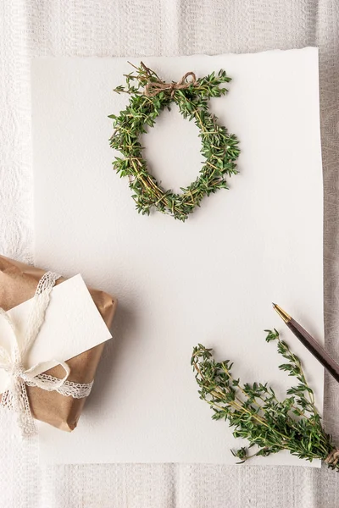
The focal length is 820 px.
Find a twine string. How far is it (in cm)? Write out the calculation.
Location: (169, 86)
Edge pixels: (145, 90), (196, 80)
Size in pixels = √((196 − 145)² + (90 − 80)²) = 52 px
True size ≈ 3.7 cm
Distance = focal length × true size ÷ size in pixels = 820 × 3.7 ÷ 52 = 58.3 cm
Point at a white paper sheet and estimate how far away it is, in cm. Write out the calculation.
Location: (188, 255)
Edge pixels: (164, 461), (195, 58)
Size in pixels = √((195 − 164)² + (461 − 58)²) = 404 px
True size ≈ 29.5 cm
Distance = focal length × true size ÷ size in pixels = 820 × 29.5 ÷ 404 = 59.9 cm
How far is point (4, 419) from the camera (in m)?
0.60
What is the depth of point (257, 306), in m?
0.60
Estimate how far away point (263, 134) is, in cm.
59.3
